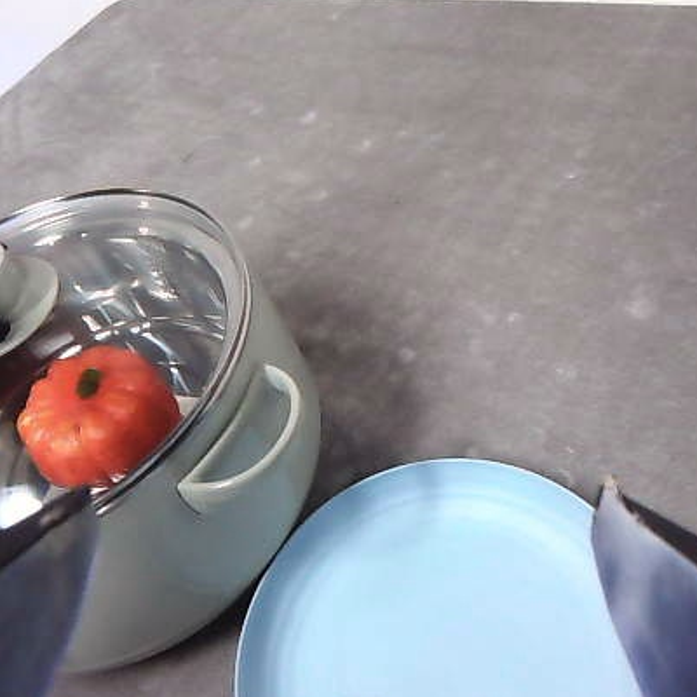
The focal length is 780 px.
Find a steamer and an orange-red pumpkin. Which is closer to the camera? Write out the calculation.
Steamer: pixel (213, 481), depth ≈ 34.7 cm
Orange-red pumpkin: pixel (93, 419), depth ≈ 40.1 cm
Compare the depths: 34.7 < 40.1
Answer: steamer
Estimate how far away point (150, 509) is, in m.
0.34
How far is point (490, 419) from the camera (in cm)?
46.3
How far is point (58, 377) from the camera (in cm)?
42.1
